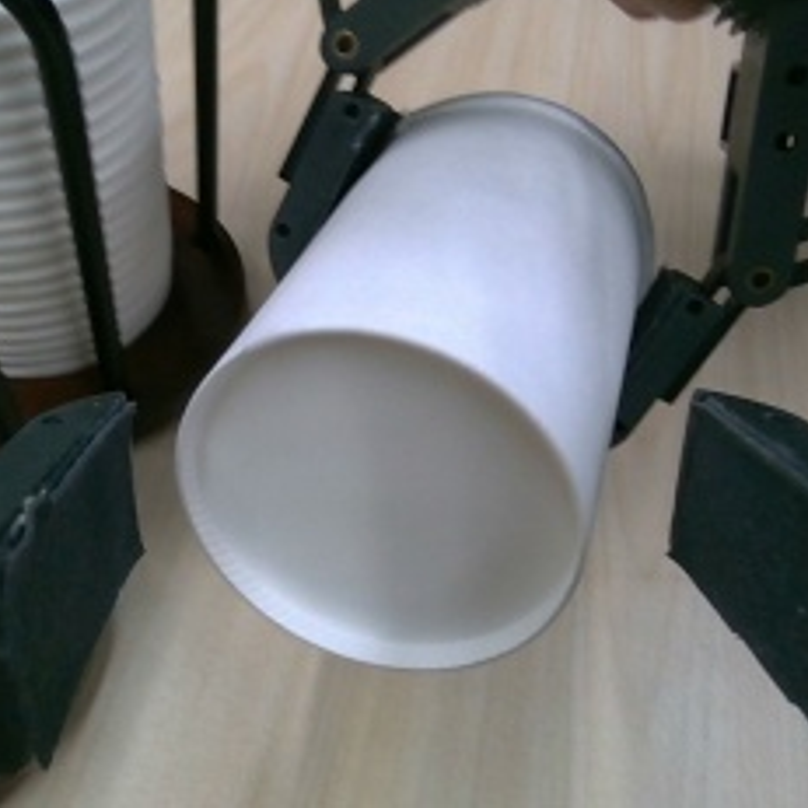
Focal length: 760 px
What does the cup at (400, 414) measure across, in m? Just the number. 0.047
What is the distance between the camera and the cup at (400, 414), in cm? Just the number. 8.9
